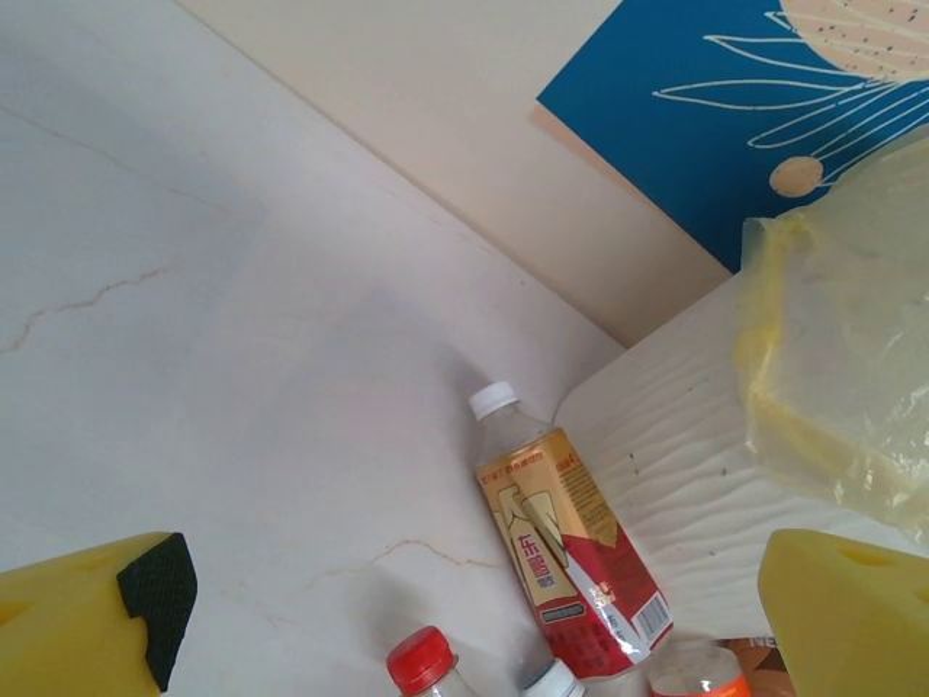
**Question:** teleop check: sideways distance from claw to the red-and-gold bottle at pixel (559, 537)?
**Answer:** 5.1 centimeters right

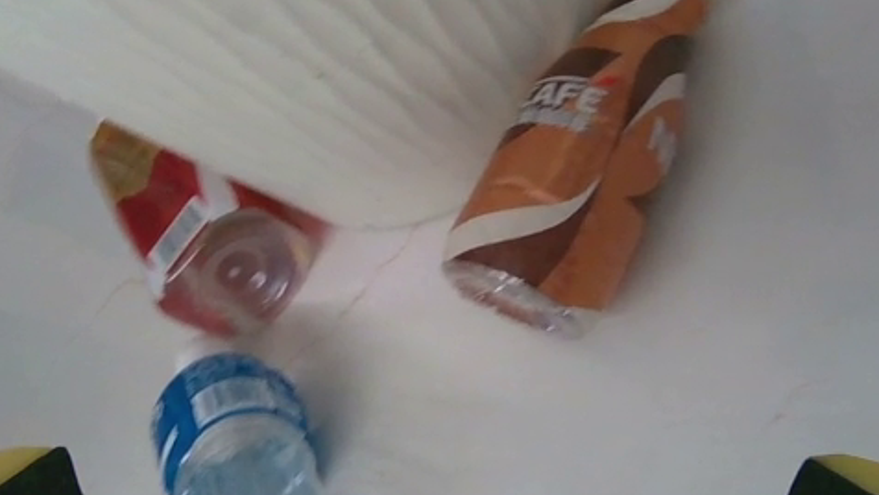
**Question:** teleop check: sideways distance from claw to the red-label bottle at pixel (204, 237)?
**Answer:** 9.7 centimeters left

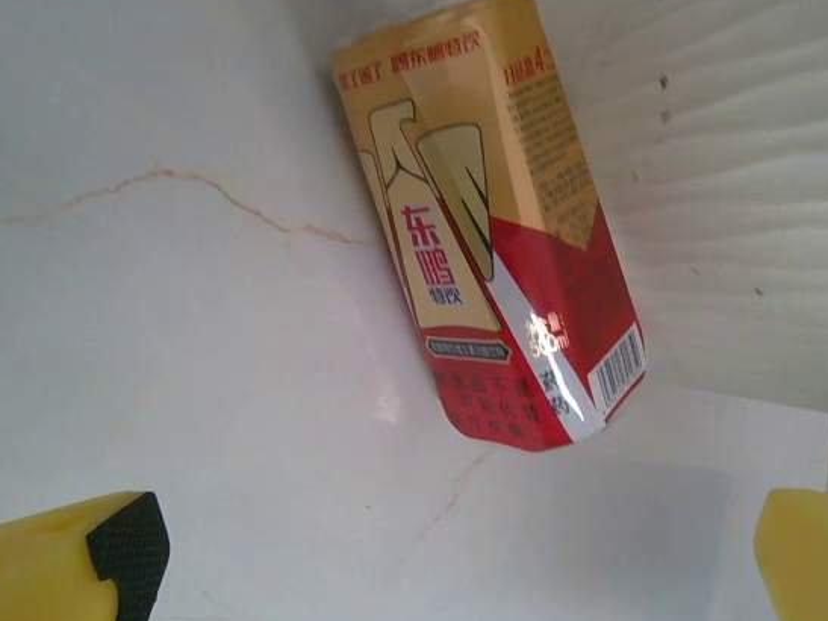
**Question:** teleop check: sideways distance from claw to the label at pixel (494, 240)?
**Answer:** 1.0 centimeters right

